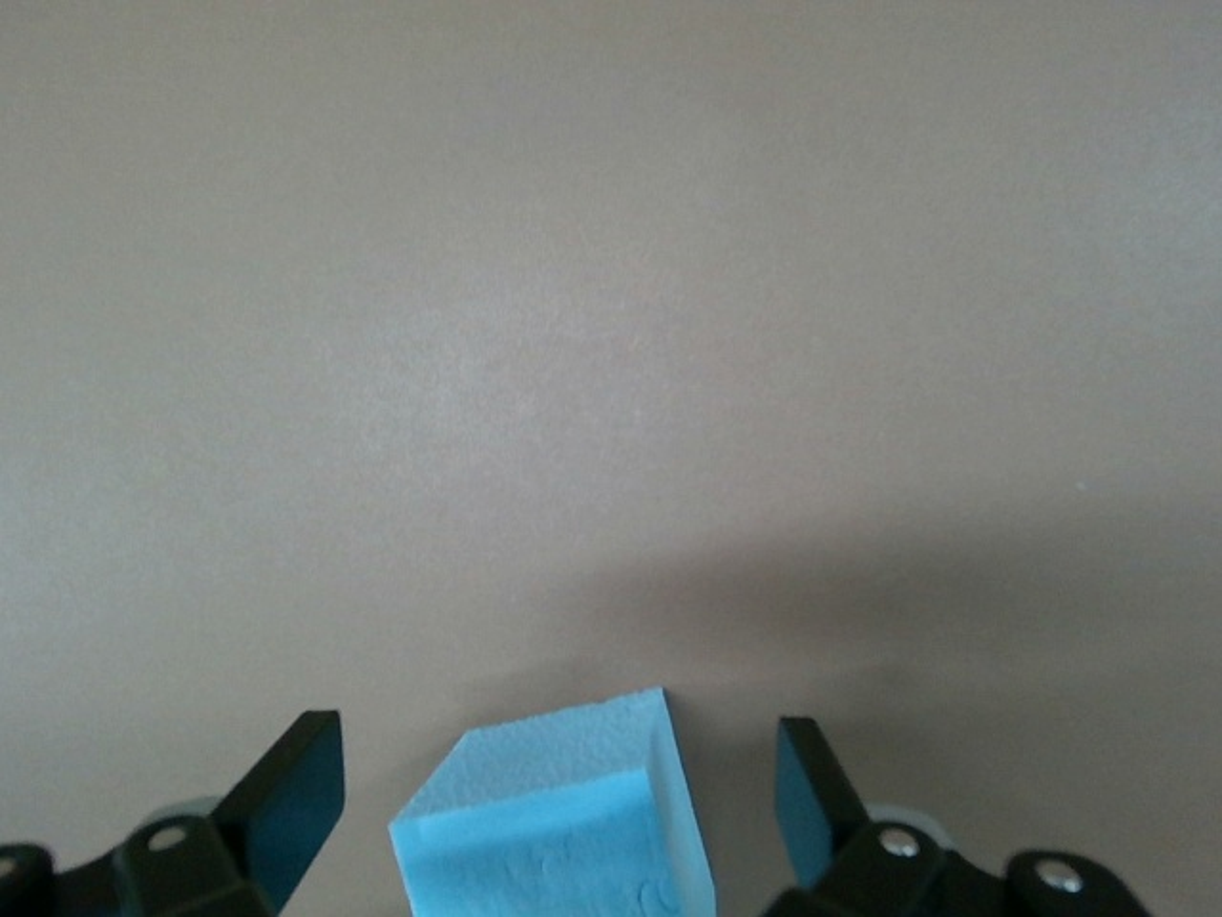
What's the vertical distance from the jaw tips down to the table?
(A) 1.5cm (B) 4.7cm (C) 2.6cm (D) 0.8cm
(B)
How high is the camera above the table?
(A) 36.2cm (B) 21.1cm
(B)
